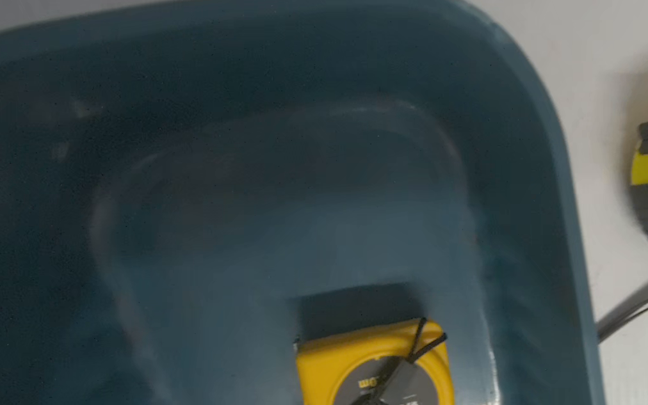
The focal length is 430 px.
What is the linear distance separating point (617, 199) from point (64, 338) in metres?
0.231

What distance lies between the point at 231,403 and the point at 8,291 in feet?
0.267

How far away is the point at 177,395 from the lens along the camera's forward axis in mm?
183

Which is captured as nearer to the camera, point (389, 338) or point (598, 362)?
point (598, 362)

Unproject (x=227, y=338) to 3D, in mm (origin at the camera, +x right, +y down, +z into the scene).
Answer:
(-36, 52, 182)

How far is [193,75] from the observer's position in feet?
0.454

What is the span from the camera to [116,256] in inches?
7.06

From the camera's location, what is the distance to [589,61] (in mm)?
184

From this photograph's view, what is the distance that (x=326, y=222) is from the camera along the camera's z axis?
18.0 cm

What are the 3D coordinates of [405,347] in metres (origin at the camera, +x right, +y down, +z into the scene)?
(0.031, 0.051, 0.155)

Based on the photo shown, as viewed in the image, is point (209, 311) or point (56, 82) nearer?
point (56, 82)

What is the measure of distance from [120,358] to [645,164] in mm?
226

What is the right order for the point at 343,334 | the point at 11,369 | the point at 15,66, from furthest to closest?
the point at 343,334 → the point at 11,369 → the point at 15,66

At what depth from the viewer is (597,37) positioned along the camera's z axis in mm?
184

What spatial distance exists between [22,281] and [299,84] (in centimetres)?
9.9

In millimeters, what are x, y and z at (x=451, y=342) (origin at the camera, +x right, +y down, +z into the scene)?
(56, 58, 177)

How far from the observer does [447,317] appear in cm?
17.7

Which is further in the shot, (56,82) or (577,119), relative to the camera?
(577,119)

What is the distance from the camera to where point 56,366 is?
0.157 metres

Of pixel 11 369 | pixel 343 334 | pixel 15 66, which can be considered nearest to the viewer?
pixel 15 66

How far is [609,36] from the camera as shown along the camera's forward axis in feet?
0.604

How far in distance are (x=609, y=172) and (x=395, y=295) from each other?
119 mm

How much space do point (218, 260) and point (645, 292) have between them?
0.675 ft
